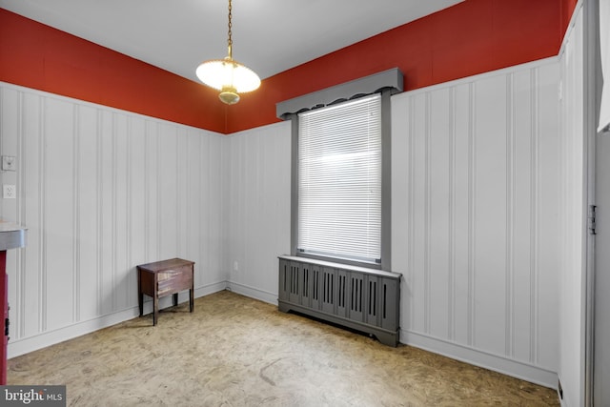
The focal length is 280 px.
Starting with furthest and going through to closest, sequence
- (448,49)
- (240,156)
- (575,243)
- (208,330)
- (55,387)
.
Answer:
1. (240,156)
2. (208,330)
3. (448,49)
4. (55,387)
5. (575,243)

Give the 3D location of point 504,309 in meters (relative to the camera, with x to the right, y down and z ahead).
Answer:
(1.53, 0.81, 2.14)

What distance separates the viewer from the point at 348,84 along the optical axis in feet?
9.14

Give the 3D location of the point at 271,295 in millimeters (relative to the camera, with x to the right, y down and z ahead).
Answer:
(-440, 1189, 3633)

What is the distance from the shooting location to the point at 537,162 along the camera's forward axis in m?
2.02

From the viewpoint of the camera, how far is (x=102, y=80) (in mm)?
2955

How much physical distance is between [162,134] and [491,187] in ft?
11.6

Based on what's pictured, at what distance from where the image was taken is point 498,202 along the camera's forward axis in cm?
216

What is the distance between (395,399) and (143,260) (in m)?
2.95

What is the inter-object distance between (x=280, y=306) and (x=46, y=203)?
255cm

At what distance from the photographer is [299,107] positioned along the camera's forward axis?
3.17 m

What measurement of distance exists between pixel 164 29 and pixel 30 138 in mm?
1560

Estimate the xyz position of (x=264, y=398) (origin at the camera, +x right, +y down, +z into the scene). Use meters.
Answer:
(-0.27, 1.30, 1.87)

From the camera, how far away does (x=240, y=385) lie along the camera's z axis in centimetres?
201

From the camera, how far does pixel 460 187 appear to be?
2.31 metres

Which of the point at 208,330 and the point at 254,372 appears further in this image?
the point at 208,330

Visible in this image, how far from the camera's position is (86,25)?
2.61m

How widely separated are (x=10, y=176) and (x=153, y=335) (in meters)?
1.88

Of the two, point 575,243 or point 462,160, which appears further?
point 462,160

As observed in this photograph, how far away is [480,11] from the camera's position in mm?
2256

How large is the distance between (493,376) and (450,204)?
4.37 ft

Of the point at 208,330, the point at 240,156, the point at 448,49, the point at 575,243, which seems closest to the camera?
the point at 575,243

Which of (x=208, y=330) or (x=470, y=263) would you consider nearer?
(x=470, y=263)
